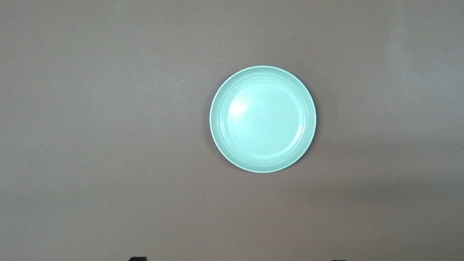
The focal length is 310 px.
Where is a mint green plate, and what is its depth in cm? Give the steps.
Location: (262, 110)
Edge pixels: (209, 119), (315, 119)
Apparent size = 315 - 209 = 106 px
True size ≈ 19.9 cm
Depth = focal length × true size / apparent size = 310 × 19.9 / 106 = 58.2 cm
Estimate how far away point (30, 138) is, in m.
0.62
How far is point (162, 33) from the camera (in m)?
0.59
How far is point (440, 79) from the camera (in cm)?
59.1
